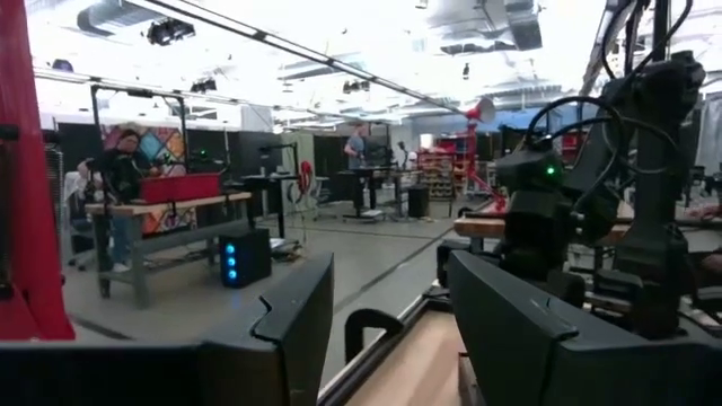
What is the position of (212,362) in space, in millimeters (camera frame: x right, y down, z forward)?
(-15, 16, 36)

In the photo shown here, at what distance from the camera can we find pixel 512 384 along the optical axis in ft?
0.236

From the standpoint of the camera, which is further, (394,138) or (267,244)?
(394,138)

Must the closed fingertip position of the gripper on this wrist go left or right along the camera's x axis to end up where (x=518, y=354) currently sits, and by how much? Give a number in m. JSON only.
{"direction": "right", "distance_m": 0.019}

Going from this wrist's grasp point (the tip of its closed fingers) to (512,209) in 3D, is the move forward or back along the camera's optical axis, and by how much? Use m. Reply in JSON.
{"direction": "forward", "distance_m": 0.263}

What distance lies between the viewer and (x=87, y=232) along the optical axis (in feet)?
13.089

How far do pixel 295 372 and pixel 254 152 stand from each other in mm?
4391

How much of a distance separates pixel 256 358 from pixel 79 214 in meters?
5.041

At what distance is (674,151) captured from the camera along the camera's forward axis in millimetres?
424

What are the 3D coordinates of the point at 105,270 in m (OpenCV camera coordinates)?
(-2.349, 0.585, 3.297)

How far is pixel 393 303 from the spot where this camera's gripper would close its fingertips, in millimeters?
2703

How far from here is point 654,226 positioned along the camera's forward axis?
0.408 metres

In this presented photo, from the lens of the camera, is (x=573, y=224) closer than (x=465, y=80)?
Yes

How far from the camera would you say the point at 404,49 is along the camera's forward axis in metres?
5.116

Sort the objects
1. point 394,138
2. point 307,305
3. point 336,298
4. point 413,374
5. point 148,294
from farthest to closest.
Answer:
1. point 394,138
2. point 148,294
3. point 336,298
4. point 413,374
5. point 307,305

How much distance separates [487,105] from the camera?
5.704 ft

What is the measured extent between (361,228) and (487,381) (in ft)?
16.809

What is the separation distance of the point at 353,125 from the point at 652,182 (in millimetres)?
5477

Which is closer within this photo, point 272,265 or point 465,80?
point 272,265

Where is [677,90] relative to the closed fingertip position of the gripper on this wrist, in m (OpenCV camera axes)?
(0.372, -0.159, 0.330)

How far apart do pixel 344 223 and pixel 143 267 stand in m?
2.961

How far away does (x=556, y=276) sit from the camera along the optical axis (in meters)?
0.341

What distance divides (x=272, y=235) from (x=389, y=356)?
162.34 inches

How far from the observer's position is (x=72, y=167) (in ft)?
13.073

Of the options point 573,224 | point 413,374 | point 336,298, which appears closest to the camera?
point 573,224

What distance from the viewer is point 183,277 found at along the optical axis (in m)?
3.656

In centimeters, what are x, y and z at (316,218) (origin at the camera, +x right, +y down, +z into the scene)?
(-75.9, 19.9, 593.9)
